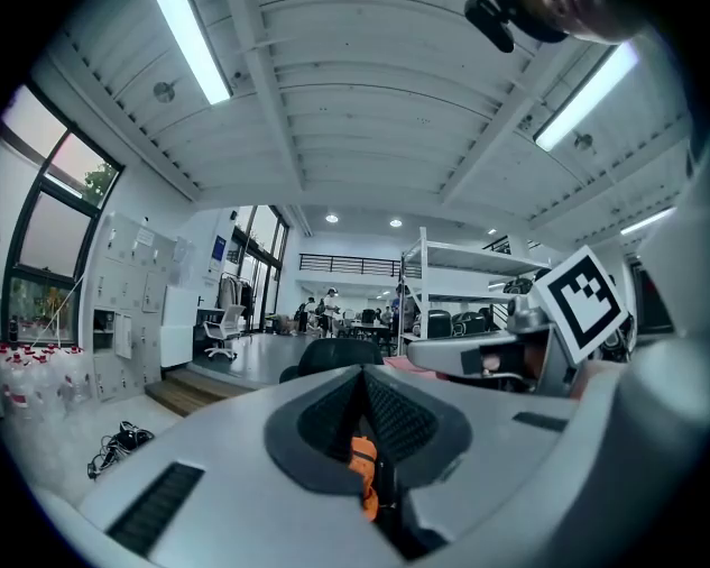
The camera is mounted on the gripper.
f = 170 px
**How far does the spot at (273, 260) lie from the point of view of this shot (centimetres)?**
About 532.5 cm.

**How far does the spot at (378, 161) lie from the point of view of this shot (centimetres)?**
About 170.7 cm.

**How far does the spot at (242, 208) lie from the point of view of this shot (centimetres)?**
About 384.5 cm.

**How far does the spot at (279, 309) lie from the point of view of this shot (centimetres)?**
About 540.1 cm.

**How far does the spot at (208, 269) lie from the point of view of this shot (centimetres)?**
About 264.0 cm.

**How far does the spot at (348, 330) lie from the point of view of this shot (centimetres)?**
About 317.9 cm.

